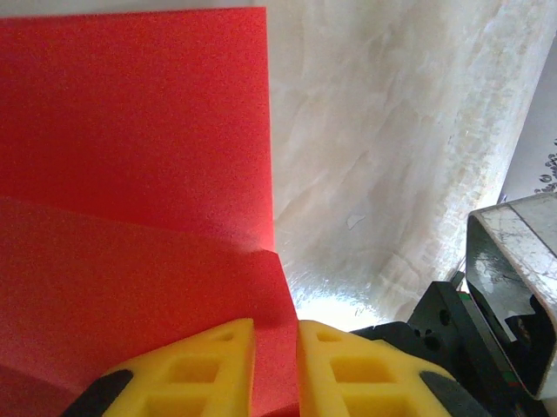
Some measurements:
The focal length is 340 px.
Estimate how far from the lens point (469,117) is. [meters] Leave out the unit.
0.234
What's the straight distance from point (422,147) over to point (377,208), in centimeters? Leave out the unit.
4.9
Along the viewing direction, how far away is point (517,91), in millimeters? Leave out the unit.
338
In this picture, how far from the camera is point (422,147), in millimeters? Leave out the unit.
182
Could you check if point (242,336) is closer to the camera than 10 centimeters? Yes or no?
yes
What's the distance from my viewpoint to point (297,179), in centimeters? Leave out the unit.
10.6
